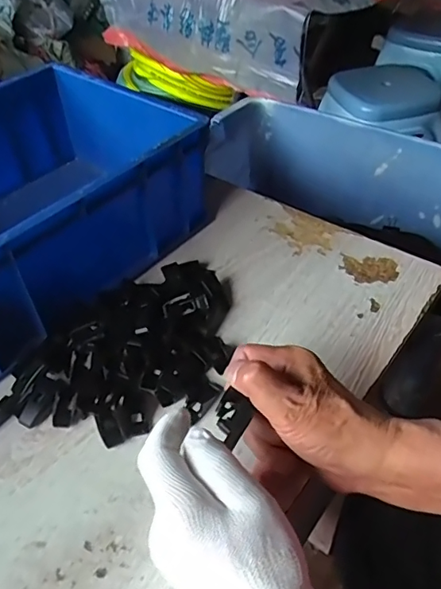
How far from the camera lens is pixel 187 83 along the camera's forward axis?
181.0cm

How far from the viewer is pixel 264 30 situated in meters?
1.23

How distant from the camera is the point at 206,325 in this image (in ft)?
1.54

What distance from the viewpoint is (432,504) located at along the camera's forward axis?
0.33 m

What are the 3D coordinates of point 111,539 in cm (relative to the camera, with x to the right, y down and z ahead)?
(-7.5, 16.9, 35.3)

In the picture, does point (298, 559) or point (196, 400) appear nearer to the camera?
point (298, 559)

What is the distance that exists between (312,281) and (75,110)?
37.1cm

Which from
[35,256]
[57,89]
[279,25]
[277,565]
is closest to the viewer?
[277,565]

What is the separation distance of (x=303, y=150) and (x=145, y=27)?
90.8 cm

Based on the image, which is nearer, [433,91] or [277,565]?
[277,565]

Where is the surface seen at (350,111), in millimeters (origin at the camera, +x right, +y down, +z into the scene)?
(370, -521, 1438)

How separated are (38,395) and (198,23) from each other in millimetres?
1223

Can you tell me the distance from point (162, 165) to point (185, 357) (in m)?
0.19

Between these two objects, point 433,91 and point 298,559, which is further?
point 433,91

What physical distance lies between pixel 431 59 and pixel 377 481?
167.1 centimetres

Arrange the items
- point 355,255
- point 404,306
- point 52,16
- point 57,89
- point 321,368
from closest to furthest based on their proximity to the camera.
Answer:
1. point 321,368
2. point 404,306
3. point 355,255
4. point 57,89
5. point 52,16

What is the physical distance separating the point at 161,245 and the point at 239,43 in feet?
3.12

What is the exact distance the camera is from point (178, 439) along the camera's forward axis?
1.031 feet

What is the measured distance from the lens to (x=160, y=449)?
299 mm

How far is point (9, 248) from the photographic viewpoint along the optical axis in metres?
0.40

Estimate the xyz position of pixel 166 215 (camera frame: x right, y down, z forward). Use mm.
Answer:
(-57, -83, 532)

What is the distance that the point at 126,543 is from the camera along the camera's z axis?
1.151ft

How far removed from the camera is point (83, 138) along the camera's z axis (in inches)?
26.51
